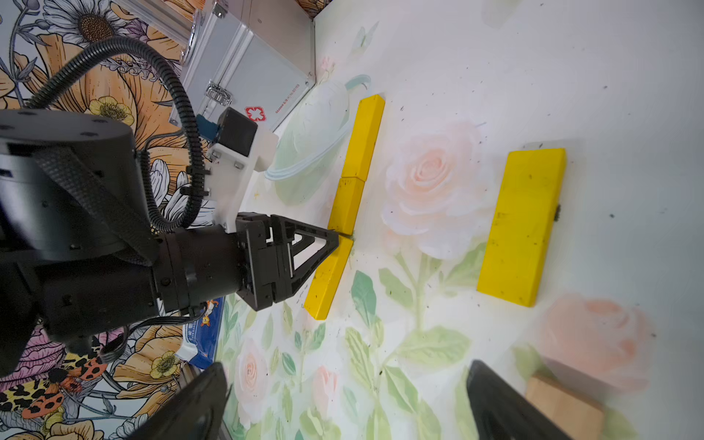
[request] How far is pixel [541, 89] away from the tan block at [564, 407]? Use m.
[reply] Just about 0.188 meters.
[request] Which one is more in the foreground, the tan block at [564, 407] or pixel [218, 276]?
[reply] The tan block at [564, 407], by the look of it.
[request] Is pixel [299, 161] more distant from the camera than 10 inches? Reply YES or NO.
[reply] YES
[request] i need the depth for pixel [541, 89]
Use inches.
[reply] Roughly 7.0 inches.
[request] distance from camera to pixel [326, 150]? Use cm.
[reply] It's 36.3 centimeters away.
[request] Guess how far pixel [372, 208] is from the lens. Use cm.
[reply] Roughly 27.0 centimeters.
